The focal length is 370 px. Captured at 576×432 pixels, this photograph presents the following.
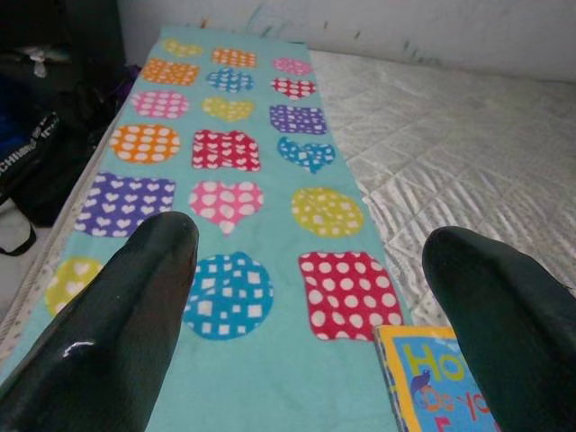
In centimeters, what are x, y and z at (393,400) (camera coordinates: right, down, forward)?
(11.4, 20.7, 41.2)

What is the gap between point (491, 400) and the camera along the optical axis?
7.4 centimetres

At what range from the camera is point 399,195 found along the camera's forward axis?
2.357ft

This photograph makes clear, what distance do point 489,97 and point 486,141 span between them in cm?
36.4

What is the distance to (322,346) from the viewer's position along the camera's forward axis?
1.467 ft

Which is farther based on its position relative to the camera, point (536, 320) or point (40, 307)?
point (40, 307)

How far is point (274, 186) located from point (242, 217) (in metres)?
0.104

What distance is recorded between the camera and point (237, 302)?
0.473m

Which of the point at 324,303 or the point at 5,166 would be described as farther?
the point at 5,166

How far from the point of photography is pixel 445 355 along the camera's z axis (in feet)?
1.532

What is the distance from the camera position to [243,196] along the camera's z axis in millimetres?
632

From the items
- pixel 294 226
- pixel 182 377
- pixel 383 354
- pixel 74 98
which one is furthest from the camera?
pixel 74 98

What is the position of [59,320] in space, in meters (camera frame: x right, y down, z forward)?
(-0.039, 0.017, 0.061)

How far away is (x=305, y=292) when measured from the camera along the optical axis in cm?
50.3

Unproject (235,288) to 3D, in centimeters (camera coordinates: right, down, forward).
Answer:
(-7.6, 9.6, 48.7)

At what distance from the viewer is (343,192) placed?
69.4cm

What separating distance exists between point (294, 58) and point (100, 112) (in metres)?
0.604

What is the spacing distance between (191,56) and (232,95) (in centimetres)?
25.0

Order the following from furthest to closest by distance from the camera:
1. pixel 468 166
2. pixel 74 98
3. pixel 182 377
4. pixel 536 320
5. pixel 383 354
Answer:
1. pixel 74 98
2. pixel 468 166
3. pixel 383 354
4. pixel 182 377
5. pixel 536 320

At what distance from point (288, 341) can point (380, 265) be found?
0.657 ft

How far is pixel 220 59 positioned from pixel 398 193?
67.0cm

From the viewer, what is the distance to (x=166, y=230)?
8.7 cm

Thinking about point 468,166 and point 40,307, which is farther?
point 468,166
